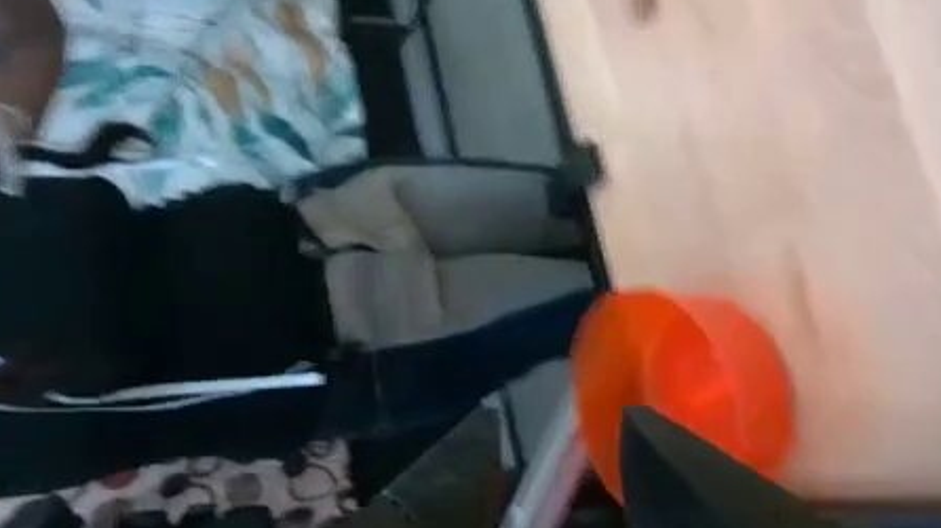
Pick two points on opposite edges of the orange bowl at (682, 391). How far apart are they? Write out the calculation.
Physical size ≈ 10.4 cm
Opposite edges: (580, 405), (785, 369)
Size in the image = √((785 − 580)² + (405 − 369)²) = 208 px
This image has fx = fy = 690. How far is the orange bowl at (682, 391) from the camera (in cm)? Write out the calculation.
Distance = focal length × physical size / size in the image = 690 × 10.4 / 208 = 34.5 cm
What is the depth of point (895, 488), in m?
0.281
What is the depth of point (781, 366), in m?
0.322
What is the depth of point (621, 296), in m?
0.357
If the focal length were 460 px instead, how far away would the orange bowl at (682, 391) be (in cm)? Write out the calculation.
Distance = focal length × physical size / size in the image = 460 × 10.4 / 208 = 23.0 cm
